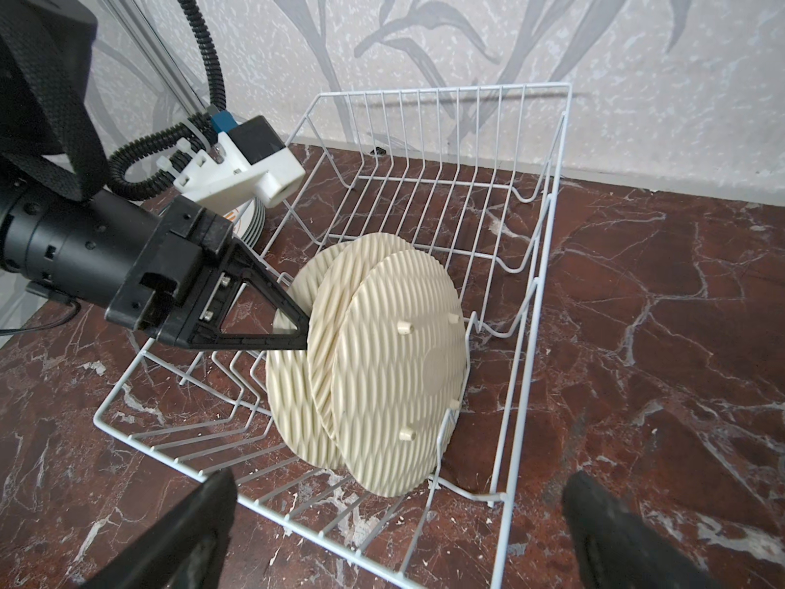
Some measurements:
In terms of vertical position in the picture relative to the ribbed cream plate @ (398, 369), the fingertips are further down.
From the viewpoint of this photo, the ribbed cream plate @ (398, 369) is 231 mm away.
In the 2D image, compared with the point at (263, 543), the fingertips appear higher.
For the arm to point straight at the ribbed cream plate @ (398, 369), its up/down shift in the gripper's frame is 58 mm down.
